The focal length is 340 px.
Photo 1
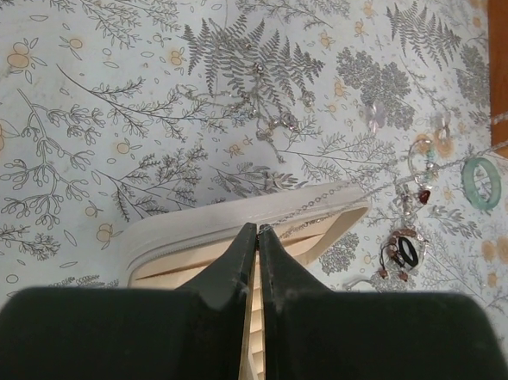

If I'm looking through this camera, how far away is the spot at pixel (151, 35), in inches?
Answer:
11.4 inches
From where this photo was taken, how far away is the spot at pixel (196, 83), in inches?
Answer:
11.9 inches
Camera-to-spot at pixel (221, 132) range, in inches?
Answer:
12.0 inches
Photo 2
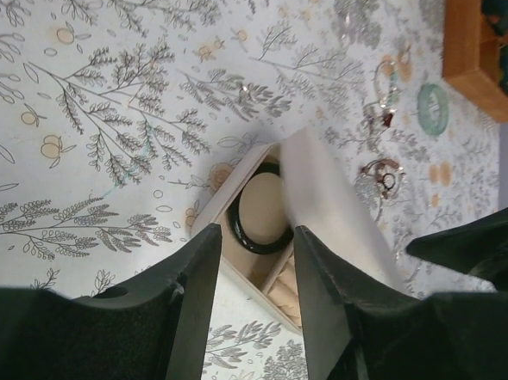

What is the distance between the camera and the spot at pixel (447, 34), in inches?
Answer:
20.0 inches
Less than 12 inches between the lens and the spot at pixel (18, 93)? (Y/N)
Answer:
Y
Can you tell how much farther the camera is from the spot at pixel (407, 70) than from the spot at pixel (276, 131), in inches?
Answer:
5.6 inches
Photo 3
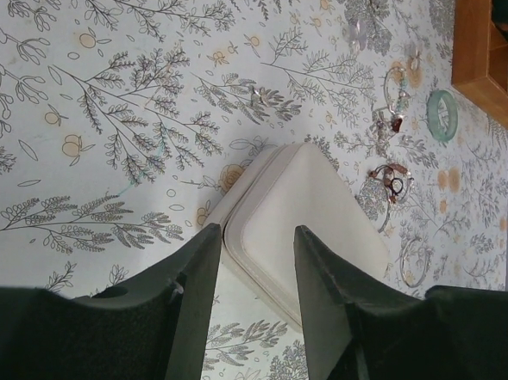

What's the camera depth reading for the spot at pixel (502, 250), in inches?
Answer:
24.7 inches
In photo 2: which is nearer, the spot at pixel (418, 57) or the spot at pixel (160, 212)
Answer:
The spot at pixel (160, 212)
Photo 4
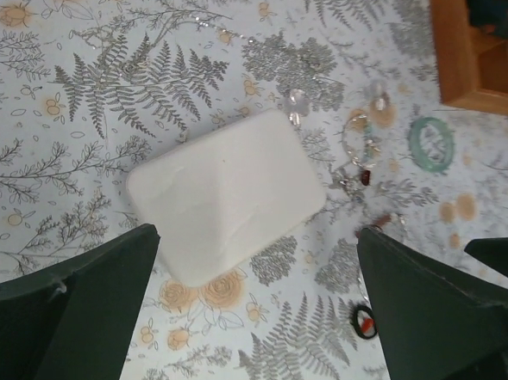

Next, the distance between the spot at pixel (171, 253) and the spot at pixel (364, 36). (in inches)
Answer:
14.2 inches
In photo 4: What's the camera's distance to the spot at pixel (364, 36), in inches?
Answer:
16.7 inches
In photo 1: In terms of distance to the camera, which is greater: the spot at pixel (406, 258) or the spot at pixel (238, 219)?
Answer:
The spot at pixel (406, 258)
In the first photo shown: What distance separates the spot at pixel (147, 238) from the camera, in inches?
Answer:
5.9 inches
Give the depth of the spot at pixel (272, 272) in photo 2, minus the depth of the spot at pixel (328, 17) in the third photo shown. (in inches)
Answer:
-2.9 inches
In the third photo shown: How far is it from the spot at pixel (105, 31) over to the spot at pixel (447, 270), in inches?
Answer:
20.5 inches
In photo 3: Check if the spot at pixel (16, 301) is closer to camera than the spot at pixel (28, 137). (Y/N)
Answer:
Y
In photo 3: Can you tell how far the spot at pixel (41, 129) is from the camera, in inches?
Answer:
7.7 inches
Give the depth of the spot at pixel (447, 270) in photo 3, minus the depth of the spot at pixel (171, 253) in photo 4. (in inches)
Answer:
9.3 inches
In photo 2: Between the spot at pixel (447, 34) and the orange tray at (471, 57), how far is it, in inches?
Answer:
2.4 inches
